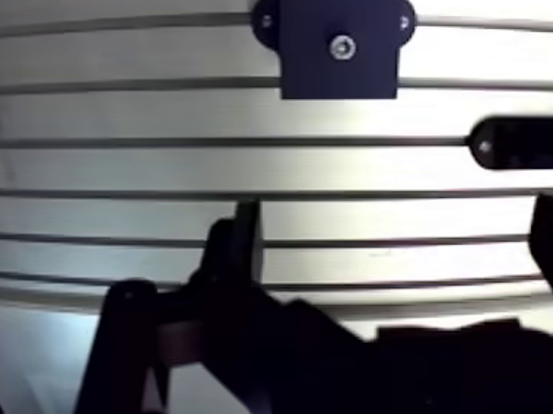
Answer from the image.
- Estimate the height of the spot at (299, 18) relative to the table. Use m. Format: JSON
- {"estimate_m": 0.071}
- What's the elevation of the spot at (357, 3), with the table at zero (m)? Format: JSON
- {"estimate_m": 0.070}
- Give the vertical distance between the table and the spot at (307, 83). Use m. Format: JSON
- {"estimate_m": 0.071}
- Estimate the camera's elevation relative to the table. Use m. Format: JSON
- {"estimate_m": 0.400}
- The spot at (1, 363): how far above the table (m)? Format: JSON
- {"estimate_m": 0.018}
